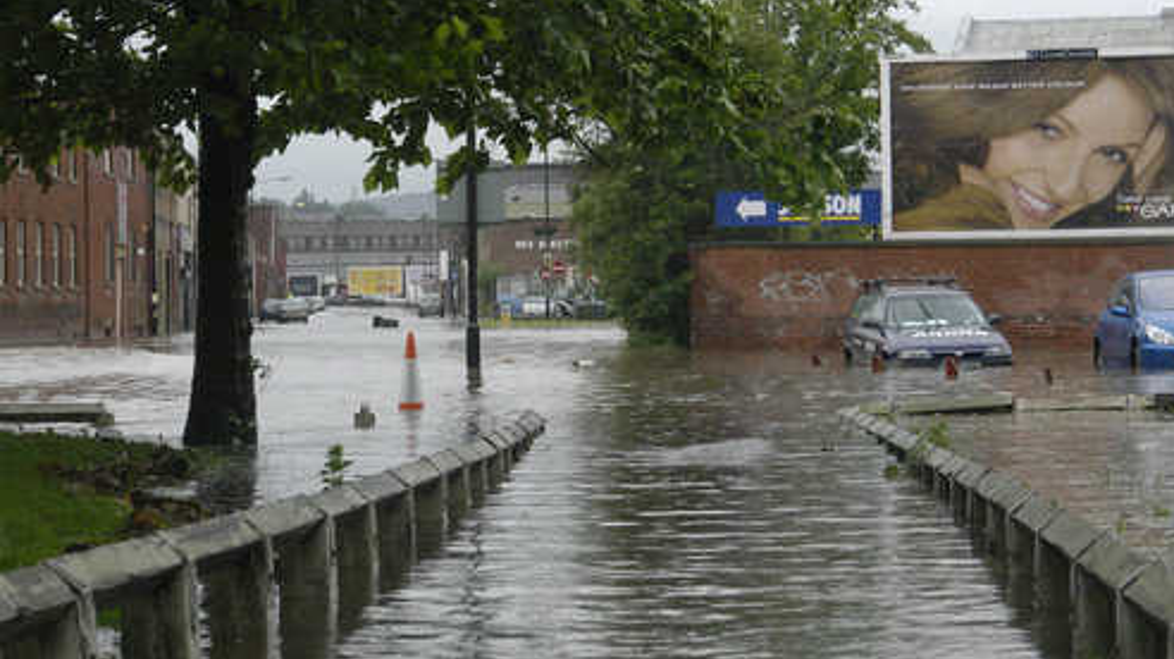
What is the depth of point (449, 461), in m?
13.64
